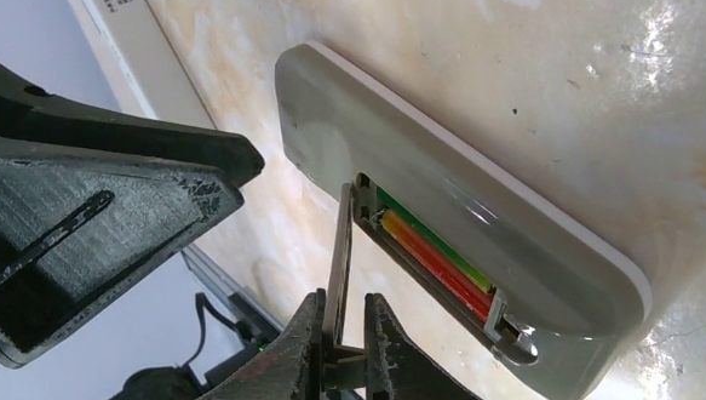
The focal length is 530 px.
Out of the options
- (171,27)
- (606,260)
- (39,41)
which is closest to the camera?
(606,260)

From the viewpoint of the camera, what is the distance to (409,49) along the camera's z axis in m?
0.143

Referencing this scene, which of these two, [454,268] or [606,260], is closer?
[606,260]

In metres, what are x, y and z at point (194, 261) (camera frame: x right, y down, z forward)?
(-0.199, 0.077, 0.657)

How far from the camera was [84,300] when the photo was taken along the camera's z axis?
15.7 cm

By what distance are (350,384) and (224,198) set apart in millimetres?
60

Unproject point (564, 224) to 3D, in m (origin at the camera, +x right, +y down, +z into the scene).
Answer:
(0.046, 0.005, 0.112)

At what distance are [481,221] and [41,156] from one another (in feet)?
0.370

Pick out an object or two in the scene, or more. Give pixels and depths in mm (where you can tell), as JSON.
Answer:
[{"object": "thin grey cover", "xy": [339, 256]}, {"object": "remote", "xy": [431, 159], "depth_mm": 130}, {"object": "red-orange battery", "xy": [431, 262], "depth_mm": 142}]

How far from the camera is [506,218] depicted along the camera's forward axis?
0.115 m

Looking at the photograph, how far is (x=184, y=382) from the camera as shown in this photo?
16.46 inches

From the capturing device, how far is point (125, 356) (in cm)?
69.1

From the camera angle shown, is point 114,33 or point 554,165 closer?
point 554,165

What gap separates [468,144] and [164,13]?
0.229m

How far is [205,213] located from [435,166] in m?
0.065

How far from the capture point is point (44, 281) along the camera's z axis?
15.5 cm

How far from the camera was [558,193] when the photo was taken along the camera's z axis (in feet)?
0.398

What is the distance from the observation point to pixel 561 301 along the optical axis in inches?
4.23
